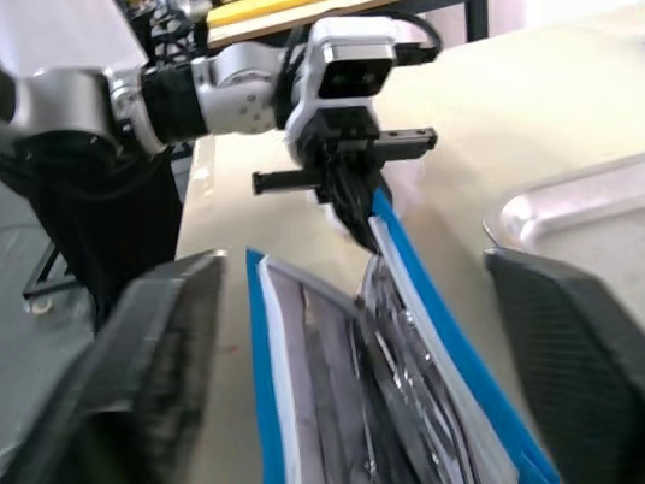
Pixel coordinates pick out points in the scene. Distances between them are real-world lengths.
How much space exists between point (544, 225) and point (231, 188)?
0.300 metres

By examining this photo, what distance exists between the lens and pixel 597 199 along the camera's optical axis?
0.322 meters

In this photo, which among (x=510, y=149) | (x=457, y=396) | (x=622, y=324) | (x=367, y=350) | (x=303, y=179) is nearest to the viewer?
(x=622, y=324)

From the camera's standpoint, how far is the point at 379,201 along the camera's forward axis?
247 mm

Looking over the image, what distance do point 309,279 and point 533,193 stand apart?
168 mm

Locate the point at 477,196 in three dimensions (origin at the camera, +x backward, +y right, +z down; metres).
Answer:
(-0.368, 0.120, -0.035)

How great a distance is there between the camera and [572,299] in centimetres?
7.1

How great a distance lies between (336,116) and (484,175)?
0.167 m

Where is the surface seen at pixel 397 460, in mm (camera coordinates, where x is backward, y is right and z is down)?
(-189, 30, 87)

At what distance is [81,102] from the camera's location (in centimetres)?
31.5

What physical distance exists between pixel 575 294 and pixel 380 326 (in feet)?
0.536

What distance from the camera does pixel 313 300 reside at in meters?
0.257

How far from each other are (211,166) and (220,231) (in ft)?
0.564

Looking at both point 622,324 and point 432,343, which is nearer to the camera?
point 622,324

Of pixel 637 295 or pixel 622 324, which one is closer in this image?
pixel 622 324

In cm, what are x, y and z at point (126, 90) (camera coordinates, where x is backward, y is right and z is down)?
(-32.9, -14.0, -10.8)

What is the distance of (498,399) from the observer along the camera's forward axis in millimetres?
133

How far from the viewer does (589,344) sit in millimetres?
67

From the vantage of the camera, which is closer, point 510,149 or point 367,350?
point 367,350

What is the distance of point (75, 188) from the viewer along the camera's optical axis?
35.4cm

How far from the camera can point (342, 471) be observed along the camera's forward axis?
0.605 ft

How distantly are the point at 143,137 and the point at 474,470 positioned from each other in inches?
11.91

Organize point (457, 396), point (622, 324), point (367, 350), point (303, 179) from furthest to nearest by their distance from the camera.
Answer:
point (303, 179)
point (367, 350)
point (457, 396)
point (622, 324)
